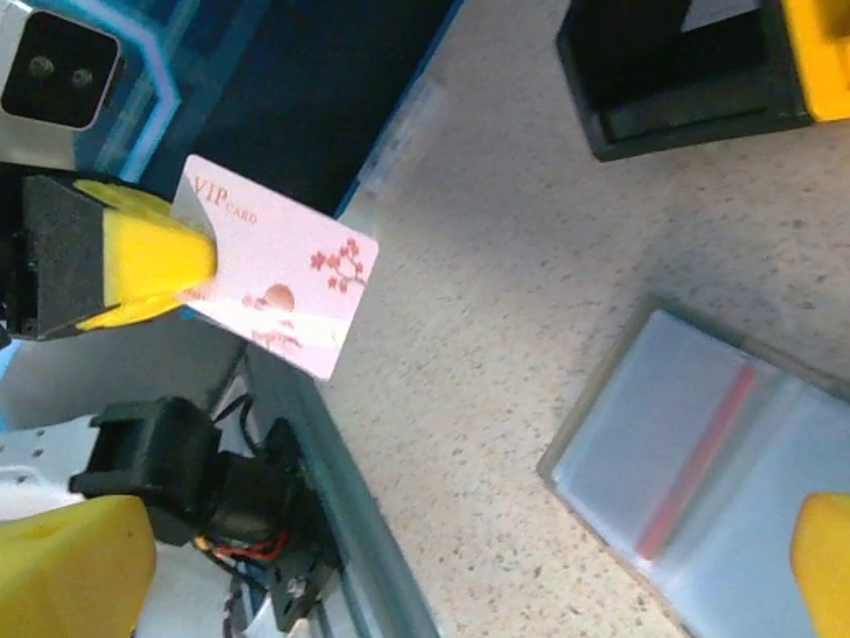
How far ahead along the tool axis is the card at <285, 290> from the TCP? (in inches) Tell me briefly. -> Something like 5.4 inches.
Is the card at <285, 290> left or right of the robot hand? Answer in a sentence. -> For the card at <285, 290>, it's left.
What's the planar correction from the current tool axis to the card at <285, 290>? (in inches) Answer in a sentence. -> Move the gripper 2.5 inches to the left and 1.2 inches down.
